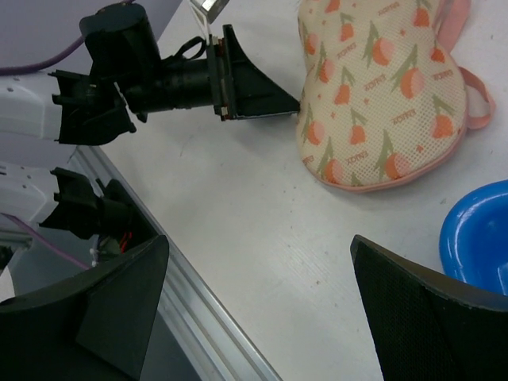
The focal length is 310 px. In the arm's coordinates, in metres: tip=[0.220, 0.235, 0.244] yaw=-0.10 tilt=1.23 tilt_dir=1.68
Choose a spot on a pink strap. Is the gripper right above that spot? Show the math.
Pink strap: at (475, 122)
Spot straight below the gripper: (370, 264)
Offset right in the image ≈ 0.119 m
Offset up in the image ≈ 0.137 m
Image right, in the arm's axes = (cos(yaw), sin(yaw)) = (cos(-0.10), sin(-0.10)) = (0.995, -0.100)
Image up, in the arm's axes = (-sin(yaw), cos(yaw)) = (0.100, 0.995)
Move = offset right × image right + offset up × image up = 0.119 × (0.995, -0.100) + 0.137 × (0.100, 0.995) = (0.132, 0.124) m
Goal = tip + move = (0.220, 0.235) + (0.132, 0.124) = (0.352, 0.359) m
Length of the move = √(0.132² + 0.124²) = 0.181 m
Lined up (within 0.02 m)? 0.181 ≥ 0.02, so no
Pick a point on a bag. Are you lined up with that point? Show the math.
Bag: at (383, 115)
Spot straight below the gripper: (370, 264)
Offset right in the image ≈ 0.040 m
Offset up in the image ≈ 0.143 m
Image right, in the arm's axes = (cos(yaw), sin(yaw)) = (cos(-0.10), sin(-0.10)) = (0.995, -0.100)
Image up, in the arm's axes = (-sin(yaw), cos(yaw)) = (0.100, 0.995)
Move = offset right × image right + offset up × image up = 0.040 × (0.995, -0.100) + 0.143 × (0.100, 0.995) = (0.054, 0.138) m
Goal = tip + move = (0.220, 0.235) + (0.054, 0.138) = (0.274, 0.373) m
Length of the move = √(0.054² + 0.138²) = 0.148 m
Lined up (within 0.02 m)? 0.148 ≥ 0.02, so no
